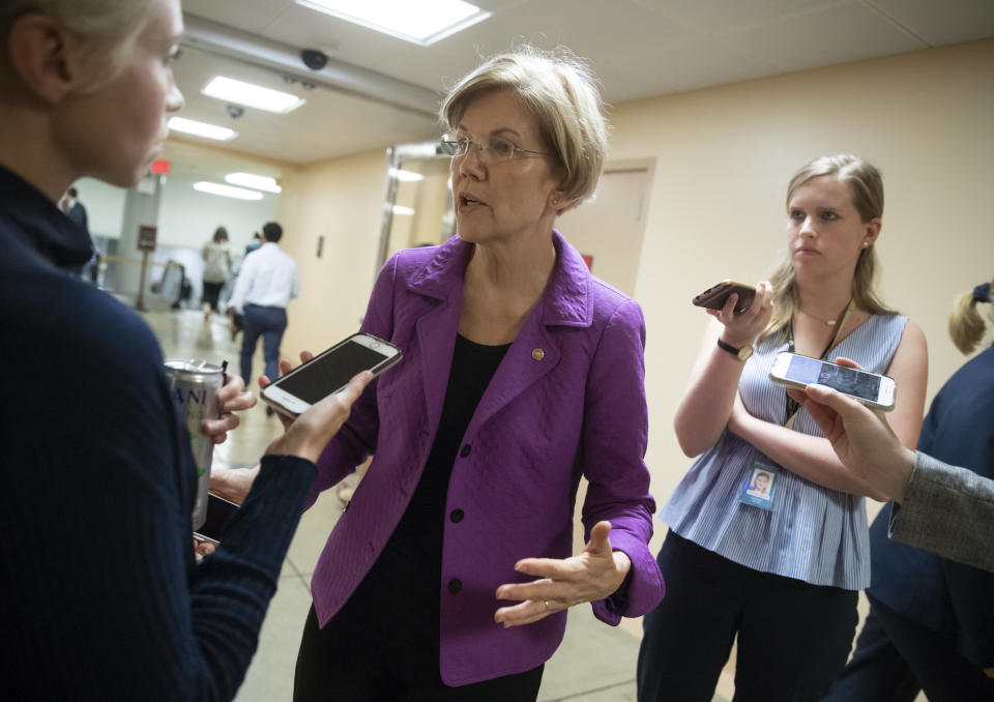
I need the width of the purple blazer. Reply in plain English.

Approximately 0.373 m.

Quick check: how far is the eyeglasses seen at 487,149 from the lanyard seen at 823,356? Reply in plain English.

I get 0.663 m.

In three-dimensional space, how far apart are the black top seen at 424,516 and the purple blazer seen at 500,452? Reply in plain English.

That's roughly 0.124 m.

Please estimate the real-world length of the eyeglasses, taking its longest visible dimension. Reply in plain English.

Roughly 0.142 m.

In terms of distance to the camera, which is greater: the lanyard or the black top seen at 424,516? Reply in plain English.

The lanyard sits farther back.

